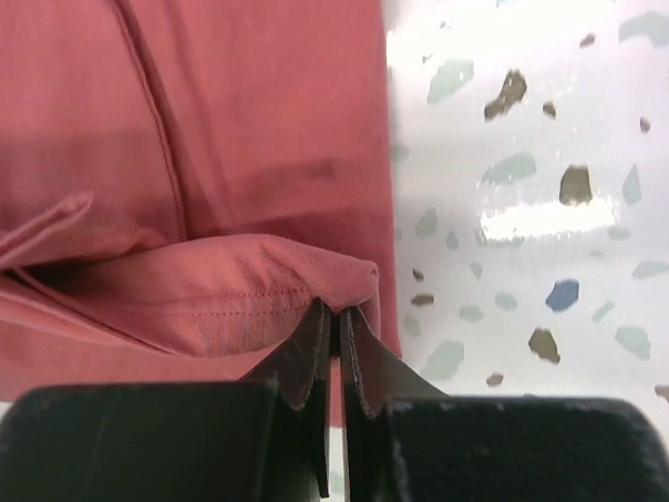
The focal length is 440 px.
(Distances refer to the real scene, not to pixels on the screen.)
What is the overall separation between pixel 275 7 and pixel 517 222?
12.9 cm

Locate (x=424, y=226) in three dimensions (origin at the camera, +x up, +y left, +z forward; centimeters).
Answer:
(1.1, -3.9, 19.0)

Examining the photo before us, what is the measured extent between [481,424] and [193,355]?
125mm

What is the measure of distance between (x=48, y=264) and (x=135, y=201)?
0.06m

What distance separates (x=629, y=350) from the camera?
0.619ft

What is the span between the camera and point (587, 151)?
167 millimetres

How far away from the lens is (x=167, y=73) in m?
0.18

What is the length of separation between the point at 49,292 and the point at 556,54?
19.4 cm

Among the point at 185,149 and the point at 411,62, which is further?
the point at 185,149

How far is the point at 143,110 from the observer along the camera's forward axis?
0.619 ft

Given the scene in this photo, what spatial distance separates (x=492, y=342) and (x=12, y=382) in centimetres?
22.2

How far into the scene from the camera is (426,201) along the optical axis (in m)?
0.19

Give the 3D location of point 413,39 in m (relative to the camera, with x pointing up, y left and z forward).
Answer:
(0.081, -0.030, 0.167)

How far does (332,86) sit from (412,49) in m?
0.03

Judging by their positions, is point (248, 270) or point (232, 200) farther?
point (232, 200)

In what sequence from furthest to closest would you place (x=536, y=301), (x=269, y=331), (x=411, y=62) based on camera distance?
1. (x=536, y=301)
2. (x=411, y=62)
3. (x=269, y=331)

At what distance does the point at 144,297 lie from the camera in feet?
0.51

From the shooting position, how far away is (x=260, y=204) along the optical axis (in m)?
0.19

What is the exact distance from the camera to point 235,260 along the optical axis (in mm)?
147

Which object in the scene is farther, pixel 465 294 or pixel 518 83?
pixel 465 294

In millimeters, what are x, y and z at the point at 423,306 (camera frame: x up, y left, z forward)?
(-26, -41, 202)

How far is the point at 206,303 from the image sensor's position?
14.8cm

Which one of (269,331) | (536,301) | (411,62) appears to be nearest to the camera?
(269,331)
